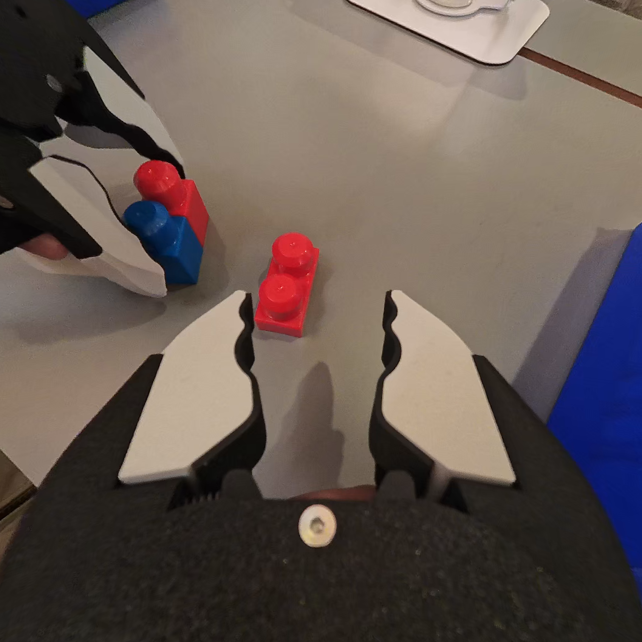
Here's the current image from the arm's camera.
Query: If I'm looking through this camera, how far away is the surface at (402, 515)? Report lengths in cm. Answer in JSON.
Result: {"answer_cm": 5.1}
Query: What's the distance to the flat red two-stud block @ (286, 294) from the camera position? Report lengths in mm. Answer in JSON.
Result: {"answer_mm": 182}
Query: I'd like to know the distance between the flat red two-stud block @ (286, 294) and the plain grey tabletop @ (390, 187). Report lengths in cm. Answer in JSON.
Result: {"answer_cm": 15.5}
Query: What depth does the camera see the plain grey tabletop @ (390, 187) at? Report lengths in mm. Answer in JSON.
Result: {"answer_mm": 266}
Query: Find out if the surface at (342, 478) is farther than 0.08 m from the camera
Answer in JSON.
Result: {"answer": true}
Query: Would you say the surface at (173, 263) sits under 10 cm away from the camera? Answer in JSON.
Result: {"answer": false}
